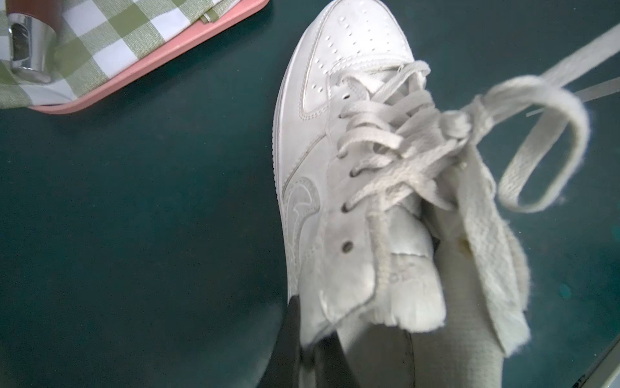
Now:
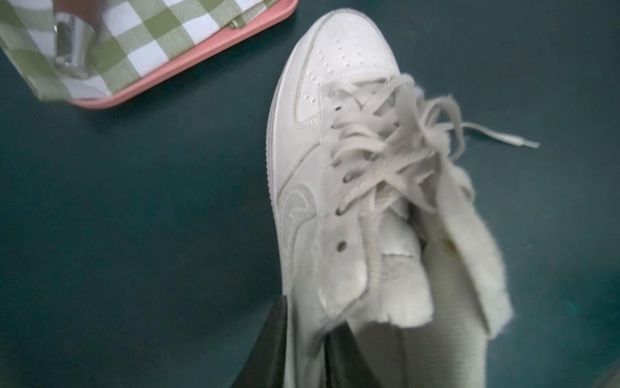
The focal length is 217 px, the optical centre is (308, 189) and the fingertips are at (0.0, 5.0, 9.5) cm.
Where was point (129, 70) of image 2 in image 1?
[96, 72]
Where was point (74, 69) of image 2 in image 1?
[35, 73]
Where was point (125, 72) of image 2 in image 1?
[91, 74]
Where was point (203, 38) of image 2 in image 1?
[173, 35]
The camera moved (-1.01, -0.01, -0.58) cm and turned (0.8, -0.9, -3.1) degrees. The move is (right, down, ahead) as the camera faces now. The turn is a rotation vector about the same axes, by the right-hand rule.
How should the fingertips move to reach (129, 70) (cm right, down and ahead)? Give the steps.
Match in image 1: (96, 72)
Lens distortion: small, but non-square pixels can throw off triangulation
Estimated depth ≈ 16.3 cm
Right of the camera ≈ -13.5 cm
Down from the camera ≈ -8.4 cm
Offset = (right, down, depth) - fingertips = (-13.5, -8.4, 16.3) - (0.0, 5.0, 9.5) = (-13.5, -13.4, 6.8) cm
Between the fingers? no
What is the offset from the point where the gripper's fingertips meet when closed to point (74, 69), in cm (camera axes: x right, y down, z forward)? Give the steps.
Match in image 1: (35, 73)
Lens distortion: small, but non-square pixels can throw off triangulation
Estimated depth ≈ 15.4 cm
Right of the camera ≈ -16.7 cm
Down from the camera ≈ -8.0 cm
Offset = (right, down, depth) - fingertips = (-16.7, -8.0, 15.4) - (0.0, 5.0, 9.5) = (-16.7, -13.0, 5.9) cm
Between the fingers? no
